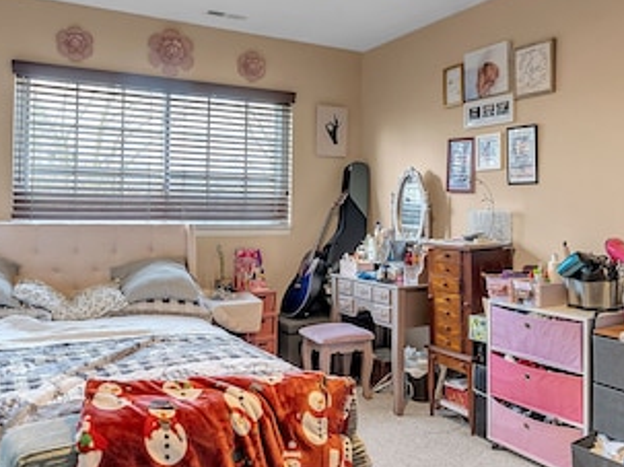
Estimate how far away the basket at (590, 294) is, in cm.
299.0
